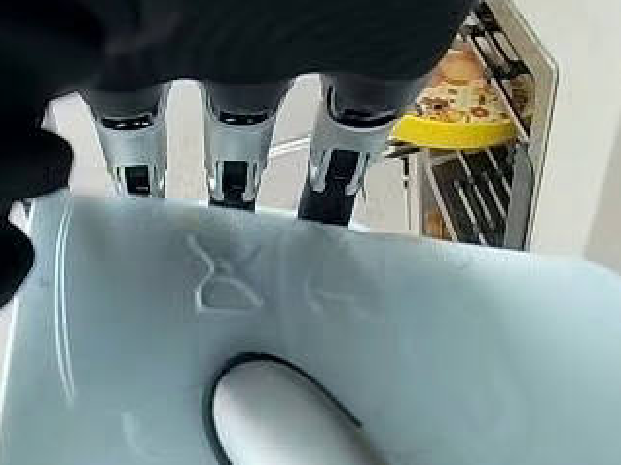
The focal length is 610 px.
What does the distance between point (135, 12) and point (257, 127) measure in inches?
3.04

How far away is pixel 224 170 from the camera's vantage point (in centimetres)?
16.0

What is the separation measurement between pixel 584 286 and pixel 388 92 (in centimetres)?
5.7

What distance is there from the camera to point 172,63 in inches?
3.51

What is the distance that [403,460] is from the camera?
113mm

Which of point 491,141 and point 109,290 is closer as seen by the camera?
point 109,290

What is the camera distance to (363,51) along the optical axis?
95 mm

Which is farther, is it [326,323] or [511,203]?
[511,203]

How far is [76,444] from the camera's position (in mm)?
96

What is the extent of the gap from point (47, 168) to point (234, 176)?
0.099 meters

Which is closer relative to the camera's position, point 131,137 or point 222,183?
point 131,137

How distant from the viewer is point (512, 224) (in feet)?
1.988

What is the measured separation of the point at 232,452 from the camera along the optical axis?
0.322 feet

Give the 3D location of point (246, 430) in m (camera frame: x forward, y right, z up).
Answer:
(0.098, -0.010, -0.033)

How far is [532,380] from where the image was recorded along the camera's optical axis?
12.6cm

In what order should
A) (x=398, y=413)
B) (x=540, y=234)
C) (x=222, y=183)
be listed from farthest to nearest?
(x=540, y=234) → (x=222, y=183) → (x=398, y=413)

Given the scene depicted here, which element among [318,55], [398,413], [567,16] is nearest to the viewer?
[318,55]

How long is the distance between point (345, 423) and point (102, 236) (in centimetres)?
5.4

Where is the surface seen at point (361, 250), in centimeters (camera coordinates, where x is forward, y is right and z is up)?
(12.5, 0.9, -0.4)

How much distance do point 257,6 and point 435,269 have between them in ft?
0.220

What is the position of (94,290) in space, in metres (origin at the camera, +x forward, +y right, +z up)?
(0.104, -0.038, -0.010)

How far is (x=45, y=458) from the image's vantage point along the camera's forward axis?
0.094 m

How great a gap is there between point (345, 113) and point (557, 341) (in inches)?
2.37
